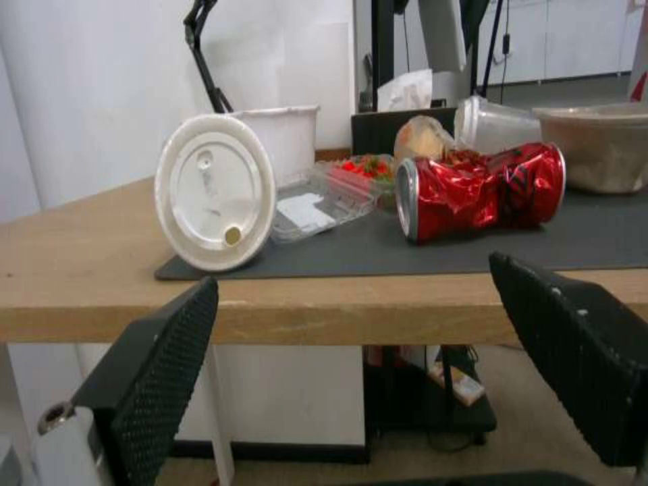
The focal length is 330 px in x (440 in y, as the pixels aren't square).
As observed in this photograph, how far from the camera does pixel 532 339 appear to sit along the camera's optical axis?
95 mm

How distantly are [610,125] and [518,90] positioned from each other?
2.822 m

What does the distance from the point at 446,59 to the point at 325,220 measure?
1235 mm

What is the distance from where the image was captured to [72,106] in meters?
0.845

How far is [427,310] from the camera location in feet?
0.644

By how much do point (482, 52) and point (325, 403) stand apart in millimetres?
2214

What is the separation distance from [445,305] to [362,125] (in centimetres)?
54.7

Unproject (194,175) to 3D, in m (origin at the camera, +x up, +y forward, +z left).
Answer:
(0.039, 0.232, 0.092)

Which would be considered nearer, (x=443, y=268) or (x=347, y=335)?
(x=347, y=335)

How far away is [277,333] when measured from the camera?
0.691 feet

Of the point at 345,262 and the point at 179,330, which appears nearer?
the point at 179,330

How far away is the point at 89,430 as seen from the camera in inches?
2.42

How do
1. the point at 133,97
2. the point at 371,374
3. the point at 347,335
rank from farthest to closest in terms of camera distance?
the point at 371,374 > the point at 133,97 > the point at 347,335

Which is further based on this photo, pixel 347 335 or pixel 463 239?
pixel 463 239

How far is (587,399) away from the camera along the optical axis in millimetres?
75

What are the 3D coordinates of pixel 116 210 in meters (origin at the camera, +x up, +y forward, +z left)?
(0.043, 0.482, 0.307)

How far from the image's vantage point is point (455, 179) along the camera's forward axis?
0.259 meters

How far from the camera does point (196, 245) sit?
0.234m

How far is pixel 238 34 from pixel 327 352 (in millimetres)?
676

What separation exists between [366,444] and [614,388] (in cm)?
108.5

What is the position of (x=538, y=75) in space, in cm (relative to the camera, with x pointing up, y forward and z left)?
(93.1, 232.0, -151.4)

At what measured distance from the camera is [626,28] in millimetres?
2214

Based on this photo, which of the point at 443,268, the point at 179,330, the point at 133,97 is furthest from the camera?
the point at 133,97
